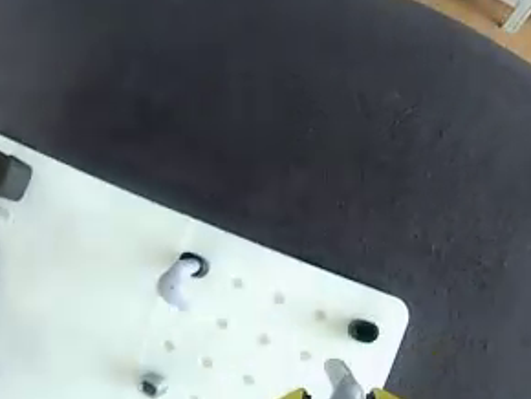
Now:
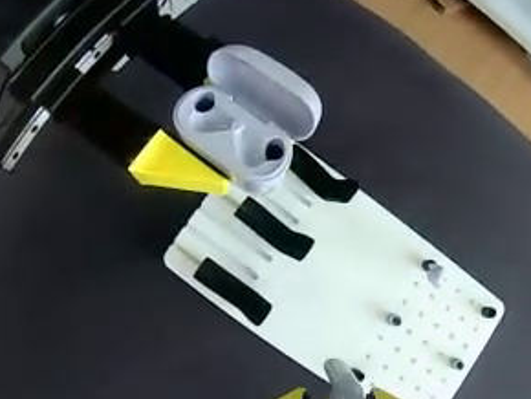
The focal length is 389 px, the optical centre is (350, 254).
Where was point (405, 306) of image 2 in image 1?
[167, 351]
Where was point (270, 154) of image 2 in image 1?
moved
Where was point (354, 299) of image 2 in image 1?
[79, 353]
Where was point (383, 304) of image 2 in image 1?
[126, 355]
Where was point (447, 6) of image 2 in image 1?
out of view
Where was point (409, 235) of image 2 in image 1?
[148, 210]
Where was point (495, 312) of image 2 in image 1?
[375, 320]
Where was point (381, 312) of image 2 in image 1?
[127, 369]
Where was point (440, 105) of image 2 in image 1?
out of view
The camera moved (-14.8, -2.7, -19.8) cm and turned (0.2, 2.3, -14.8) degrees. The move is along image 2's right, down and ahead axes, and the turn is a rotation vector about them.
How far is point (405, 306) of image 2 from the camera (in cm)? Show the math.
Same point in image 1: (167, 351)
Lens distortion: too large to triangulate
Estimated depth ≈ 35.3 cm
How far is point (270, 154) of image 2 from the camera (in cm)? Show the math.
Same point in image 1: it moved, so can't triangulate
Estimated depth ≈ 13.7 cm
